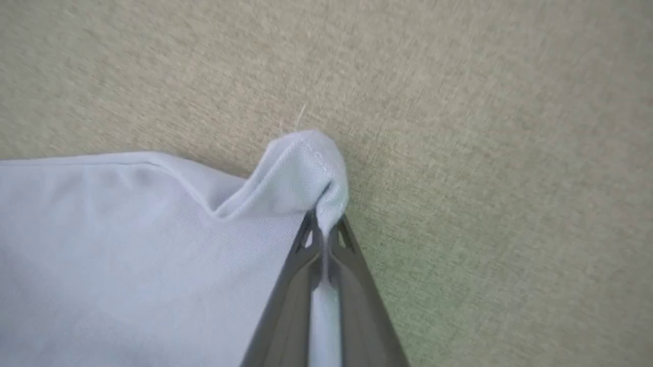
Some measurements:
> Checking: how far is the surface at (596, 15) from my camera right now? (Unit: centimeters) A rough figure will do. Write numbers in words.
Eleven centimetres.
> distance camera the surface at (165, 324)
(Unit: centimeters) A rough figure will do. Write numbers in words.
Twelve centimetres.
> So how far away from us is the surface at (472, 210) in this picture? (Unit: centimeters) A rough figure will do. Write numbers in words.
Eleven centimetres.
> Camera-to-surface at (195, 25) range? (Unit: centimeters) A rough figure will do. Write numbers in words.
Twelve centimetres.
> How far back from the lens is the surface at (308, 26)? (Unit: centimeters) A rough figure will do. Write numbers in words.
Twelve centimetres.
> The surface at (596, 15) from the surface at (195, 25), distance? (Unit: centimeters) A rough figure will do. Write numbers in words.
Nineteen centimetres.
> what depth is the surface at (362, 23) at
(Unit: centimeters) A rough figure will do. Write numbers in words.
Twelve centimetres.
